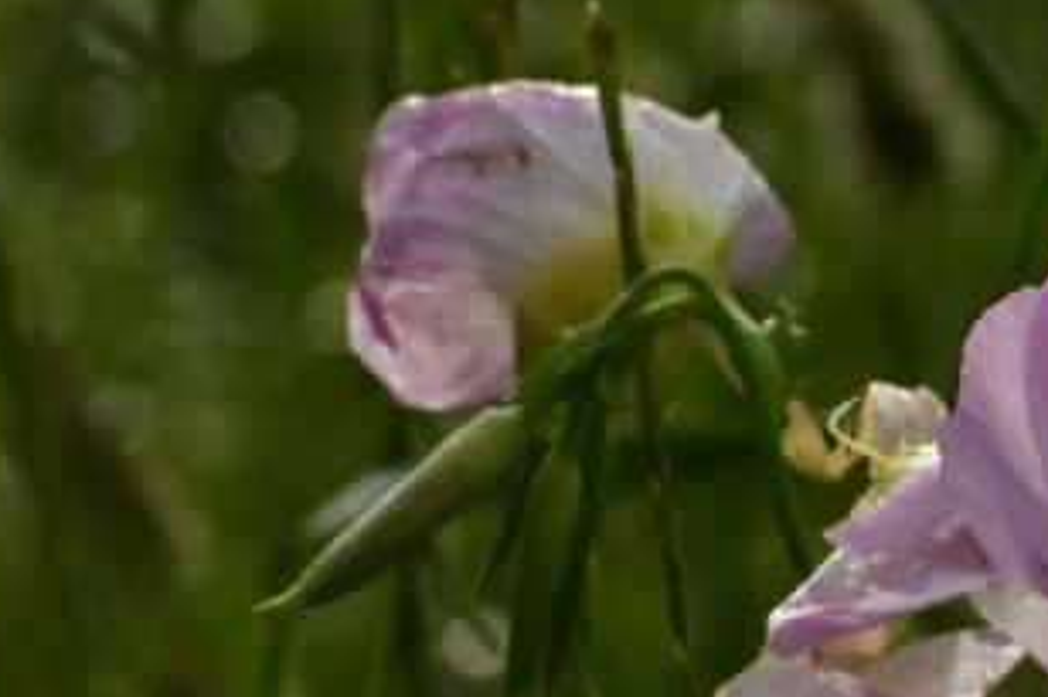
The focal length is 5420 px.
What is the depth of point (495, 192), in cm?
48.7
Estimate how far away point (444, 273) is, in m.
0.49
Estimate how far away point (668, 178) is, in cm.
49.8
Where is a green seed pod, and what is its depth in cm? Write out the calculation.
Location: (416, 508)
Edges: (267, 610), (535, 416)
Size in the image = √((535 - 267)² + (610 - 416)²) = 331 px
Real size ≈ 2.7 cm
Distance = focal length · real size / size in the image = 5420 · 2.7 / 331 = 44.2 cm
